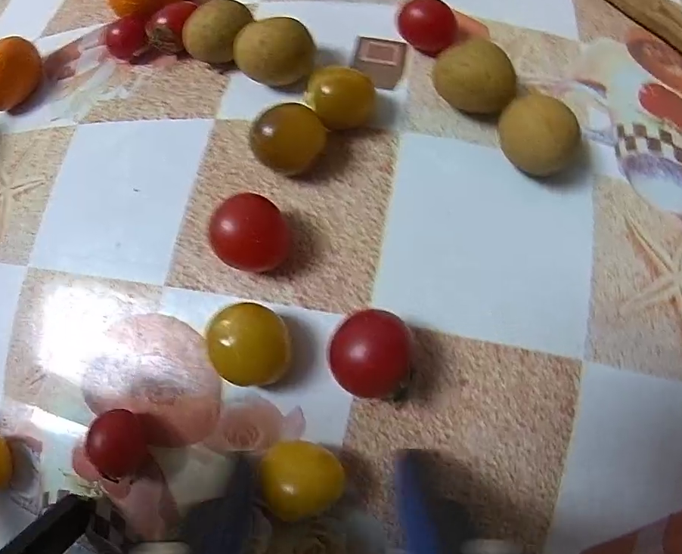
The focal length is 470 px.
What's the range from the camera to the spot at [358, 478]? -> approximately 0.121 meters
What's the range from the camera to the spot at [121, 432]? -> approximately 0.118 meters
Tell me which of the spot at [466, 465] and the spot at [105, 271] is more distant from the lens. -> the spot at [105, 271]
